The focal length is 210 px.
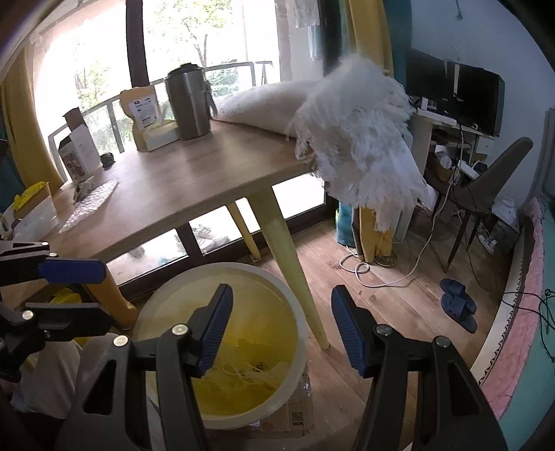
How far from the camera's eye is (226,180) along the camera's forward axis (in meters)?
0.210

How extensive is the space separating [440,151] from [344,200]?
0.980m

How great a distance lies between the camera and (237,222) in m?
0.894

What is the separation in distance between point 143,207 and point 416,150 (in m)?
1.050

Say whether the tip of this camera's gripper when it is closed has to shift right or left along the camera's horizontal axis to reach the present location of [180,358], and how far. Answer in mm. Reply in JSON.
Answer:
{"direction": "left", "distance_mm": 37}

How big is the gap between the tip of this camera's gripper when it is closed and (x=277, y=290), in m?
0.146

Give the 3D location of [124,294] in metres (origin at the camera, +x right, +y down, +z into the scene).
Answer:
(-0.869, 0.347, 0.911)

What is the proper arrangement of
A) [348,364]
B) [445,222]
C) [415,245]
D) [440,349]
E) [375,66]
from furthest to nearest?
[445,222], [415,245], [348,364], [375,66], [440,349]

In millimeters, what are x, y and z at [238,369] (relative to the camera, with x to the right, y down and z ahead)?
(-66, 219, 281)

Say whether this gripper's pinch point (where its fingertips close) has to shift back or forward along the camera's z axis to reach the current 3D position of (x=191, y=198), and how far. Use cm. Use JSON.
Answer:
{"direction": "forward", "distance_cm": 6.1}

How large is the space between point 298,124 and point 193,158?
0.174 m

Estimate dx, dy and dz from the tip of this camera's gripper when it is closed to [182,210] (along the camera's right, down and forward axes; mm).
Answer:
(-90, -56, 50)

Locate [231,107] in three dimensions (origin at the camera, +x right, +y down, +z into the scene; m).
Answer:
(-0.105, -0.270, 0.396)

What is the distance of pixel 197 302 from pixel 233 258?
2.707ft

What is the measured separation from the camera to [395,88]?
16.4cm

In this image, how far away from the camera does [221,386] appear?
0.828 ft

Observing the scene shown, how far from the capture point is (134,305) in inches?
35.60

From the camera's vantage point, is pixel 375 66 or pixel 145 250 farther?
pixel 145 250

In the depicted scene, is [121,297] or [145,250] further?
[145,250]

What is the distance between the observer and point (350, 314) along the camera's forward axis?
0.088m

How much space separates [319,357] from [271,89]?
83.7cm

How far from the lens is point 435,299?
78.9 cm

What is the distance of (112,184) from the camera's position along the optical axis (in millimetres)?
276

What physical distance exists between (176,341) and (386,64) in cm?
92.7

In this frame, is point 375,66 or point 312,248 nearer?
point 375,66

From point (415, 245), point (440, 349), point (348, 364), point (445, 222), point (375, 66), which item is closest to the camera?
point (440, 349)

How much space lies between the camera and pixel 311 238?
123.2 centimetres
